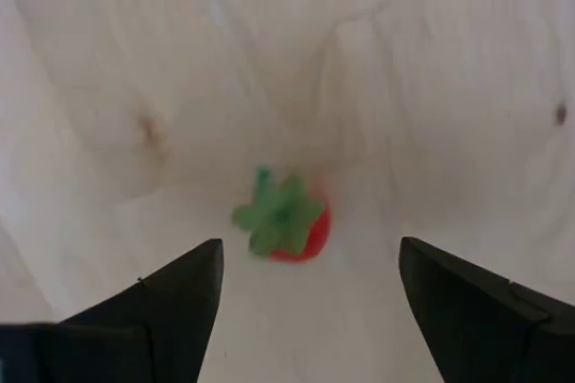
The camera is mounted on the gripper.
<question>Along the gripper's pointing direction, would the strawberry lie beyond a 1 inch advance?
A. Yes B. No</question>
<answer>B</answer>
